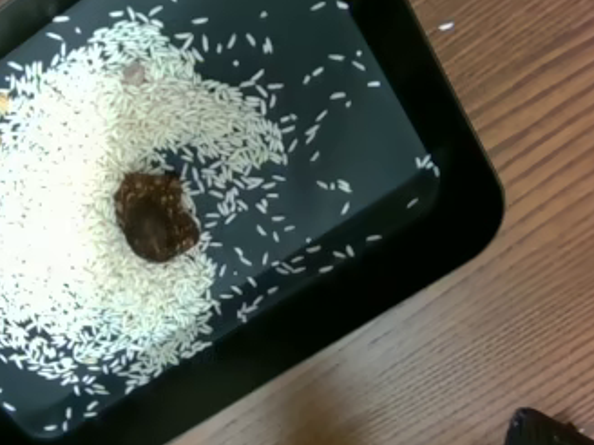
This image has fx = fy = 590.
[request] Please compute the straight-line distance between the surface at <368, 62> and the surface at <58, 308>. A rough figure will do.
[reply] About 7in
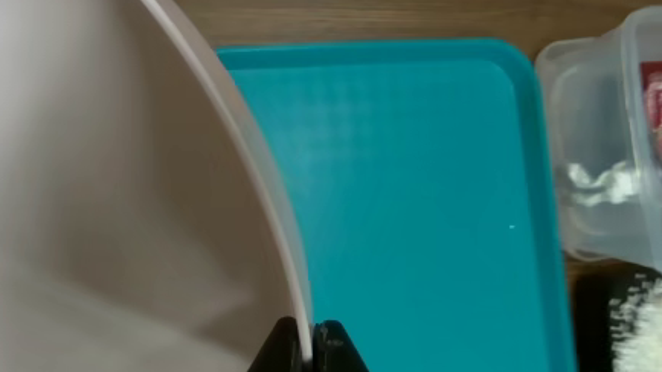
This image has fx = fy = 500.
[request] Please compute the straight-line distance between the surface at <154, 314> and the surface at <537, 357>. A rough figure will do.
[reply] About 15in
